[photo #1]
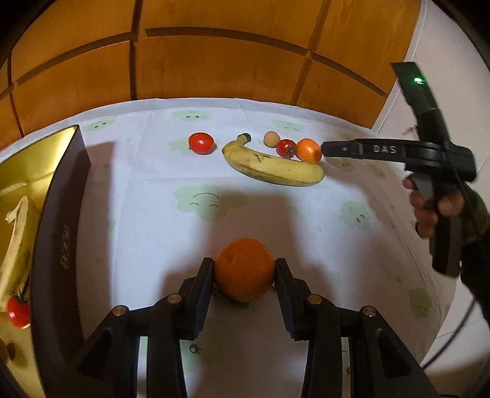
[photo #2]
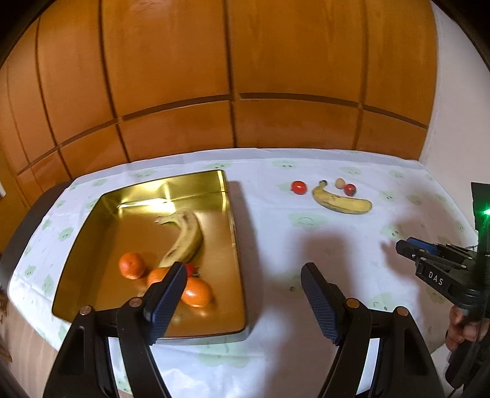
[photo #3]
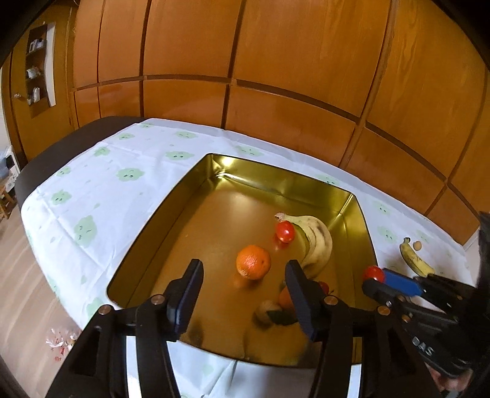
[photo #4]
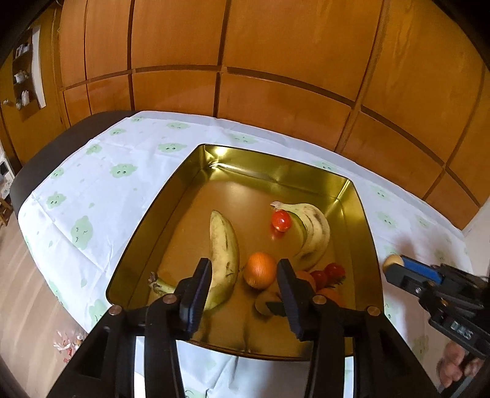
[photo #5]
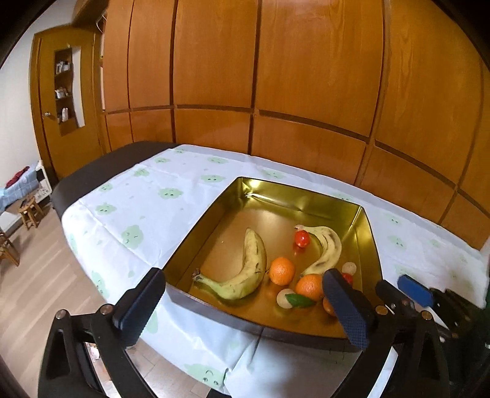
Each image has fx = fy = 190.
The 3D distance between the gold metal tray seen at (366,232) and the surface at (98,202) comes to 24 inches.
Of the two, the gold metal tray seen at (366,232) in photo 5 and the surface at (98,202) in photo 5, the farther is the surface at (98,202) in photo 5.
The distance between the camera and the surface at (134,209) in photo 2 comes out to 14 inches.
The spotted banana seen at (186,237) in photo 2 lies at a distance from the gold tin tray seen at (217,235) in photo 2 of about 2 inches.
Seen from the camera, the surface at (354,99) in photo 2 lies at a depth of 16 inches.
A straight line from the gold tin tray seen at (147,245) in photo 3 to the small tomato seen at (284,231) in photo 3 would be 7 inches long.
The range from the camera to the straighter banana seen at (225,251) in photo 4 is 8 inches.
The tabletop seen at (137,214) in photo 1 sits 6 inches from the camera.
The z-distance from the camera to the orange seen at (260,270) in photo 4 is 7 inches.
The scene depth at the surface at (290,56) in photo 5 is 15 inches.
